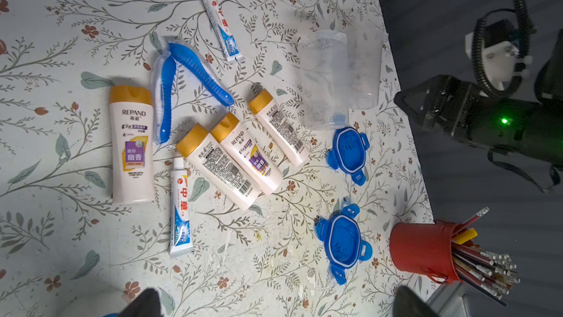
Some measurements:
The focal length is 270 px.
The Euclidean distance from the gripper fingertips to the white-and-blue toothpaste tube @ [181, 245] is 244 mm.
The fingertips would draw level with the cream bottle @ [230, 132] after a forward move of 259 mm.
Compared with the fingertips, the cream bottle @ [230, 132] sits off to the side by 55 mm to the left.
